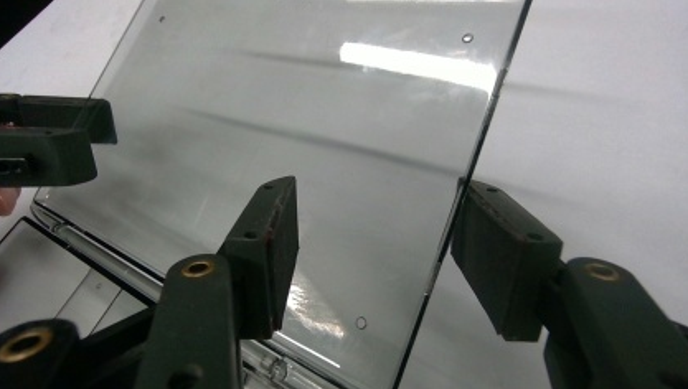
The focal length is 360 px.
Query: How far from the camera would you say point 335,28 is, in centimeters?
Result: The depth is 23.4 cm.
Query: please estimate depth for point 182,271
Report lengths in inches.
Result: It's roughly 2.7 in from the lens.
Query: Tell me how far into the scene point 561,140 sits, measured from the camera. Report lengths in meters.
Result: 0.147 m, roughly.
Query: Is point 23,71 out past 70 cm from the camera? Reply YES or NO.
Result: NO
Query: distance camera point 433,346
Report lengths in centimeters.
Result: The depth is 12.4 cm.
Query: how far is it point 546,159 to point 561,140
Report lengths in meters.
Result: About 0.011 m apart.
